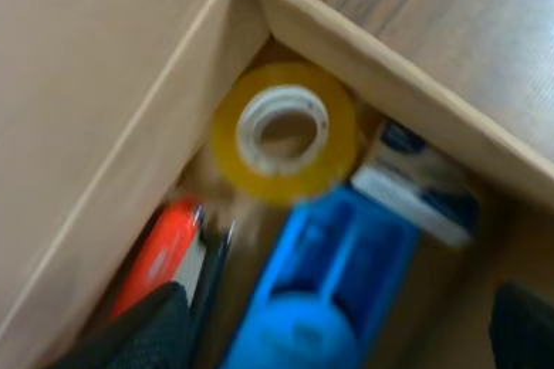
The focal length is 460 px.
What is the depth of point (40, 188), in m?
0.104
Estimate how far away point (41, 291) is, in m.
0.114
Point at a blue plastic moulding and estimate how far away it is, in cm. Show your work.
Position in the image: (334, 274)
Endpoints: (260, 282), (374, 336)
Span in pixels = sqrt((374 - 260)^2 + (336 - 282)^2) = 126 px
Actual span ≈ 5.3 cm
Distance = focal length * actual span / span in pixels = 460 * 5.3 / 126 = 19.3 cm
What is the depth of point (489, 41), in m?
0.211
